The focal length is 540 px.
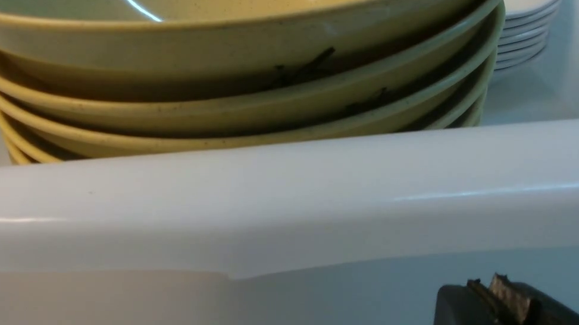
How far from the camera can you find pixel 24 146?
0.610ft

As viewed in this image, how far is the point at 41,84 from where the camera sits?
17.1cm

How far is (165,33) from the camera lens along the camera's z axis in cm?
14.3

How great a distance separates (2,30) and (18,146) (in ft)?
0.16

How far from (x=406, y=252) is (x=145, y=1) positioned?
0.22 meters

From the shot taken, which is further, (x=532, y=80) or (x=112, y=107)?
(x=532, y=80)

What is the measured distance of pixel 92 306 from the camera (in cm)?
18.6

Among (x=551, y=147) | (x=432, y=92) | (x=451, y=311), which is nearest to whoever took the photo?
(x=451, y=311)

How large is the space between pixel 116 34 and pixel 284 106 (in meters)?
0.05

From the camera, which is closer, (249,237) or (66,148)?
(249,237)

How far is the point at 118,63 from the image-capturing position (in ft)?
0.50

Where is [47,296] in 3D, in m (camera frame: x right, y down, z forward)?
(-0.083, 0.046, 0.181)

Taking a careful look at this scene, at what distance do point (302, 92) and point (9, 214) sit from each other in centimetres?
8.3

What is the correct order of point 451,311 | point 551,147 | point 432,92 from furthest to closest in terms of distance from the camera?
point 432,92 → point 551,147 → point 451,311

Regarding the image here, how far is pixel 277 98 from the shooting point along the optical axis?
0.505 feet

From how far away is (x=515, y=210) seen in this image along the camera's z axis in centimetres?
12.4

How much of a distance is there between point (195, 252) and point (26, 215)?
0.04m

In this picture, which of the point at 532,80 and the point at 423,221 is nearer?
the point at 423,221

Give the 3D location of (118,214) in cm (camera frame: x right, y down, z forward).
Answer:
(-4.1, 1.2, 12.7)

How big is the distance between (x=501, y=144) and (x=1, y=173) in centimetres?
13.0

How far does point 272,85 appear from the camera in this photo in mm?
159

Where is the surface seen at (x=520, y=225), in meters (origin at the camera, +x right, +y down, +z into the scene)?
(0.053, 0.015, 0.126)

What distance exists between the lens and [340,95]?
162 millimetres
